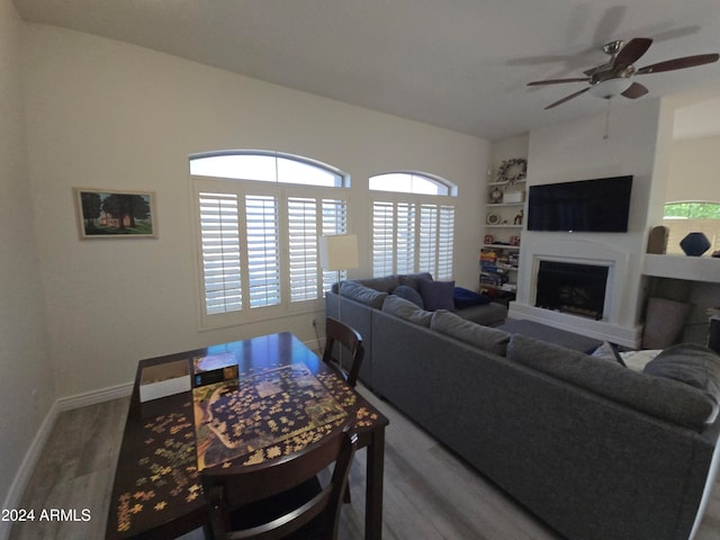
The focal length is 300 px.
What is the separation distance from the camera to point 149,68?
2.62 meters

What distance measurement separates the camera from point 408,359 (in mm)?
2291

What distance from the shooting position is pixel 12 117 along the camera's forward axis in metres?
2.00

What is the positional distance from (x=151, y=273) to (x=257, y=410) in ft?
6.95

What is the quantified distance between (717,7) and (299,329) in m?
4.35

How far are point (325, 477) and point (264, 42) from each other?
128 inches

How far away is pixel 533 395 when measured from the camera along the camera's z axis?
60.6 inches

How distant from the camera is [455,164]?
16.2 ft

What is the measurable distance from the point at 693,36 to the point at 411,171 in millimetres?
2837

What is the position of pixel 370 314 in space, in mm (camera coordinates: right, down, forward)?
(95, 396, 2715)

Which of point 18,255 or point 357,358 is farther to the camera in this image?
point 18,255

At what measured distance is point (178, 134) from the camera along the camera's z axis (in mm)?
2789

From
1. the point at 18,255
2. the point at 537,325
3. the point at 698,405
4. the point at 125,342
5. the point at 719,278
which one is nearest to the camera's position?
the point at 698,405

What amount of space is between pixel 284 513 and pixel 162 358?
114 centimetres

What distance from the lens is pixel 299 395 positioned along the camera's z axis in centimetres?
145

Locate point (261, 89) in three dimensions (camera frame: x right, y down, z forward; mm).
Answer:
(-1020, -1871, 3156)

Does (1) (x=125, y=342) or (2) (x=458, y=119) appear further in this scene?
(2) (x=458, y=119)

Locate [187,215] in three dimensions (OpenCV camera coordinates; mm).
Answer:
(-1635, -516, 2883)

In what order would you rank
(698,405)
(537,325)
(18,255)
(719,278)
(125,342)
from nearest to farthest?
(698,405), (18,255), (125,342), (719,278), (537,325)

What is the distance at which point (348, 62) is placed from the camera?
2.79 meters

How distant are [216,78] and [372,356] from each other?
3003 mm

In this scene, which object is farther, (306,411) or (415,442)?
(415,442)

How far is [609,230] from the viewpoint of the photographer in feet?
13.1
